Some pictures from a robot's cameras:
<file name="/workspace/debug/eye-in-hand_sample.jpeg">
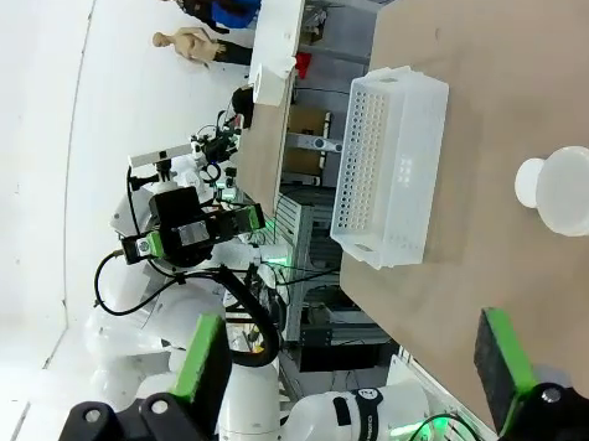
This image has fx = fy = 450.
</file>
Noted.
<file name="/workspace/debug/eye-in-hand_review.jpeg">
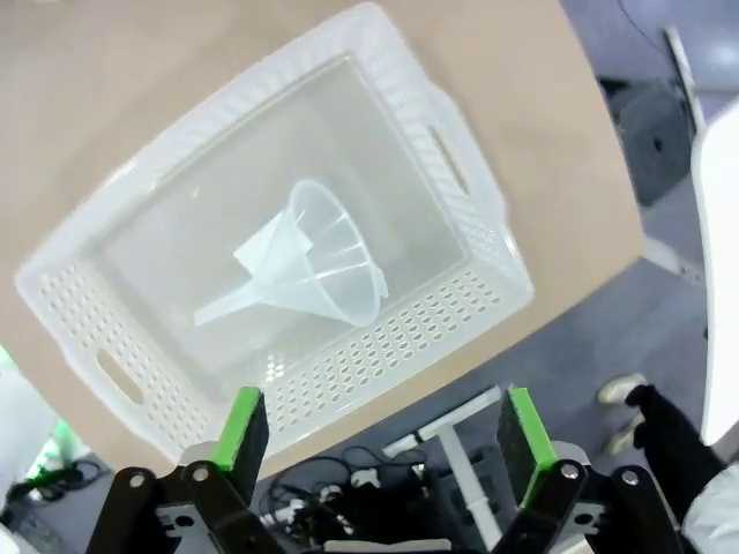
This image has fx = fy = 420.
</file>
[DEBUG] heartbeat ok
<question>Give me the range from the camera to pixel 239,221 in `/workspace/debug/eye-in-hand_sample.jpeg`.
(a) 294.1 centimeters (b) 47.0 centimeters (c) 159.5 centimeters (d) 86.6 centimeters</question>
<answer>b</answer>
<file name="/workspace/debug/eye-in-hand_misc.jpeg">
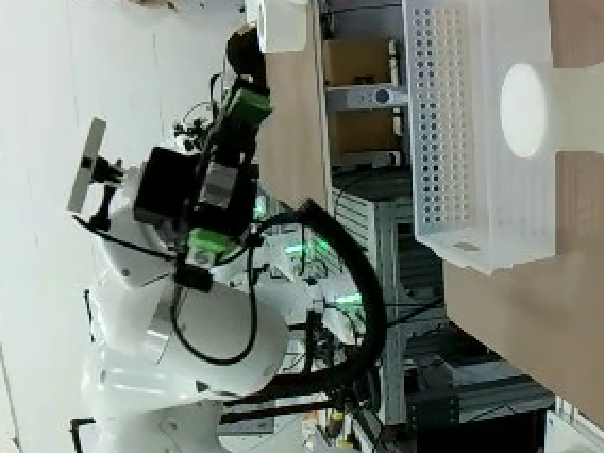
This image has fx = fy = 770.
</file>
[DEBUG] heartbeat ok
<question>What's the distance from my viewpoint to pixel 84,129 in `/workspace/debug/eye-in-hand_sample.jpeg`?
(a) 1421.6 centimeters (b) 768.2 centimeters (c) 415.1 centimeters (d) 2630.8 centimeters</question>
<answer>c</answer>
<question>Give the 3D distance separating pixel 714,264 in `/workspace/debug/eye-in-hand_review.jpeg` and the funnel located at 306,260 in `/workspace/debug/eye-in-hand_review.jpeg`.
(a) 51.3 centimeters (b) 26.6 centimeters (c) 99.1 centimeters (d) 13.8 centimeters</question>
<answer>a</answer>
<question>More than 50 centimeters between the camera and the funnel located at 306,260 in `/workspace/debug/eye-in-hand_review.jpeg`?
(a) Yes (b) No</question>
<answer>b</answer>
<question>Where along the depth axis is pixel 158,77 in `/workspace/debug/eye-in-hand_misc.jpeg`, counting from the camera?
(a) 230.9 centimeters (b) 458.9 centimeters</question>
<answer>b</answer>
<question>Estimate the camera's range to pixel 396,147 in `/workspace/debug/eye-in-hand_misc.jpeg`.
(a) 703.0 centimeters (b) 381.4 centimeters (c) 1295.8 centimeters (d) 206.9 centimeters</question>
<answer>b</answer>
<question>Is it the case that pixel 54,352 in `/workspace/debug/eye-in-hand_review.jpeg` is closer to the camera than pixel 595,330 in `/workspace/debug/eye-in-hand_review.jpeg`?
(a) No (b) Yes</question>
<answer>b</answer>
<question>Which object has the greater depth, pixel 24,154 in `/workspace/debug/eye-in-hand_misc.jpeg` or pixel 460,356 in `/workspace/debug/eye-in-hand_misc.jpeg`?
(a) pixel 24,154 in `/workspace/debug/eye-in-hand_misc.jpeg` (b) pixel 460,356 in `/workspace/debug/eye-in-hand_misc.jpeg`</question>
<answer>a</answer>
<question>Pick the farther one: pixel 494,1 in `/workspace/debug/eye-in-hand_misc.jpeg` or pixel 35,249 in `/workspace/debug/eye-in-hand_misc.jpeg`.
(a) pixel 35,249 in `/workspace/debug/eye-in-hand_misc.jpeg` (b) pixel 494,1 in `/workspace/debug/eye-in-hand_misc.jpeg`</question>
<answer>a</answer>
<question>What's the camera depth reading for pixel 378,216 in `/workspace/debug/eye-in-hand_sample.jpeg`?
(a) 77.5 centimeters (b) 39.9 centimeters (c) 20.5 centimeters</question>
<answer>a</answer>
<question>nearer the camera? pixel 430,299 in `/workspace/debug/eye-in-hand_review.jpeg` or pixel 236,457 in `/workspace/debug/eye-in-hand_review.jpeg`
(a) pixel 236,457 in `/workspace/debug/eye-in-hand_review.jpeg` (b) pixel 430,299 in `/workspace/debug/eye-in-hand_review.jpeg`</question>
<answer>a</answer>
